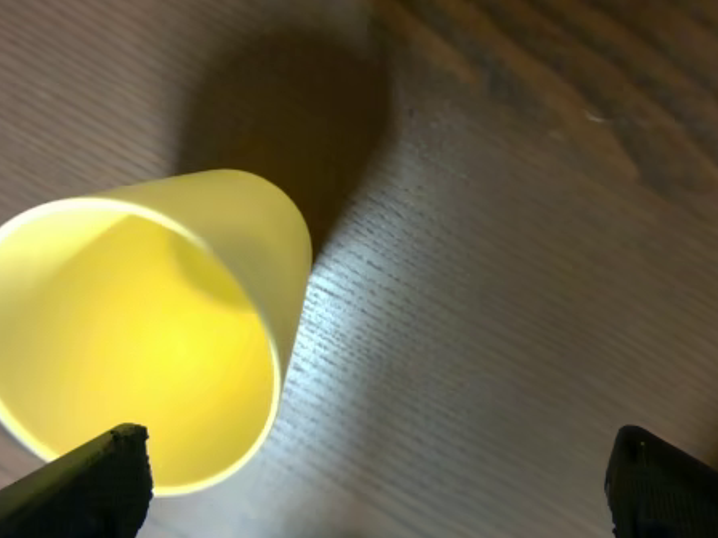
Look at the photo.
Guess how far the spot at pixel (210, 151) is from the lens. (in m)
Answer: 0.182 m
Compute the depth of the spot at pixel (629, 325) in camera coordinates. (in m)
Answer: 0.189 m
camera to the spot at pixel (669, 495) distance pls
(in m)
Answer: 0.072 m
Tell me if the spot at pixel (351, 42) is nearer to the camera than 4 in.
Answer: No
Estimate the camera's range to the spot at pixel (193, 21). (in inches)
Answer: 6.5 in
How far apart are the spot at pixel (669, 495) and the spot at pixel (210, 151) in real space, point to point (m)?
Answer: 0.163 m
